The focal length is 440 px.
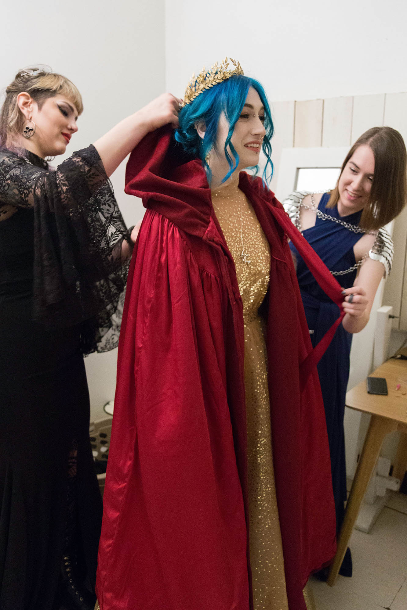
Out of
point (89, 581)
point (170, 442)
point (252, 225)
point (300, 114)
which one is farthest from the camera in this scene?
point (300, 114)

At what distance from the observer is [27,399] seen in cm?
110

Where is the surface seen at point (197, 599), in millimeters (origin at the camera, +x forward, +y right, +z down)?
(835, -12, 560)

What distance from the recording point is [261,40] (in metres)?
1.92

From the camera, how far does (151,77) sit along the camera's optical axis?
6.89 ft

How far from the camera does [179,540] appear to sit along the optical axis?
829 millimetres

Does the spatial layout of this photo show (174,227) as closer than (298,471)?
Yes

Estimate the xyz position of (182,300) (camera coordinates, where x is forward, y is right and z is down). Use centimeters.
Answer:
(82, -4, -1)

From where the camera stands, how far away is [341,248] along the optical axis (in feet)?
4.63

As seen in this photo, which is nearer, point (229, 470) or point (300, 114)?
point (229, 470)

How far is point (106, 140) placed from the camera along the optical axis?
0.90 metres

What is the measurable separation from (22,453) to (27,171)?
689 millimetres

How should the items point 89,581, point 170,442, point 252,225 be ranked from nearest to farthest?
point 170,442
point 252,225
point 89,581

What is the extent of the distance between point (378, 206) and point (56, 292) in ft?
3.27

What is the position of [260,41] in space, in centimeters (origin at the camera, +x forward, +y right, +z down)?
(192, 25, -116)

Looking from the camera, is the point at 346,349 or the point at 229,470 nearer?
the point at 229,470

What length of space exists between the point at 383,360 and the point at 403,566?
0.75m

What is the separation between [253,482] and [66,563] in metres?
0.63

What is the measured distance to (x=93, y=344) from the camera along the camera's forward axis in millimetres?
1208

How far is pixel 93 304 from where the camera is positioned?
3.27 feet

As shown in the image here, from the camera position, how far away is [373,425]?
141 centimetres

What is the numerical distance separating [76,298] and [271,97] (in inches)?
58.2

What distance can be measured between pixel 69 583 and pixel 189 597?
579 mm
